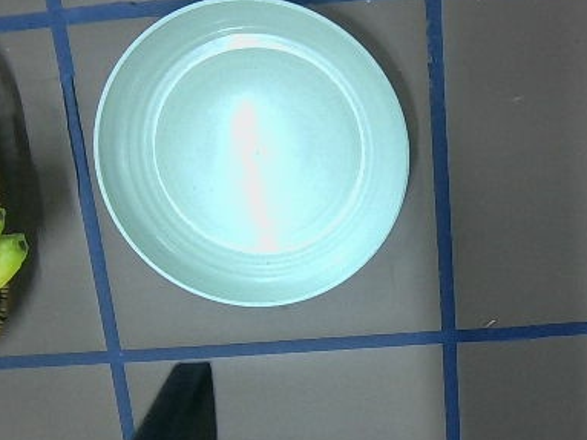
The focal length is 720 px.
The left/right displacement of the plate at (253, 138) relative to the tool tip is 9.8 cm left.
In this image, the depth of the plate is roughly 46.2 cm.
Viewed through the wrist-mounted camera, the plate is displaced vertically from the gripper's boresight by 1.5 cm up.
